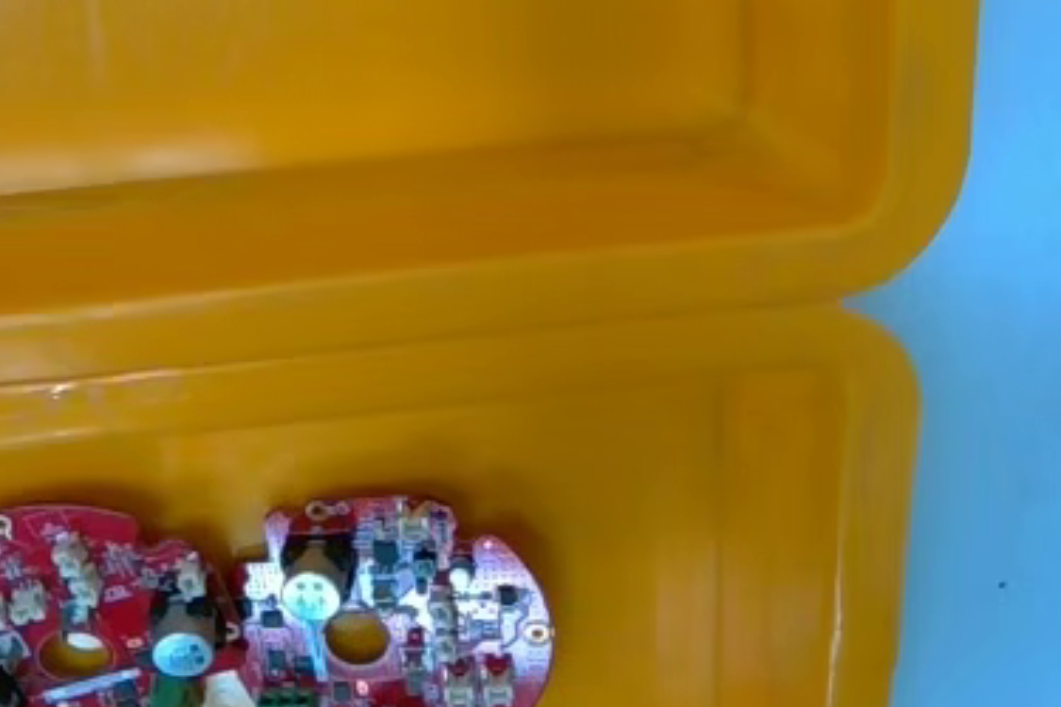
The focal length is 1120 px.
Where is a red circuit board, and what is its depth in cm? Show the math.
Pixel: (456, 637)
Endpoints: (249, 609), (550, 658)
Span in the image = √((550 − 249)² + (658 − 609)²) = 305 px
Actual span ≈ 8.4 cm
Distance = focal length × actual span ÷ span in the image = 1120 × 8.4 ÷ 305 = 30.8 cm
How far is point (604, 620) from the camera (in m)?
0.32
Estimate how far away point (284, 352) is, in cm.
21.7
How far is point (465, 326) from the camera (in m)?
0.22
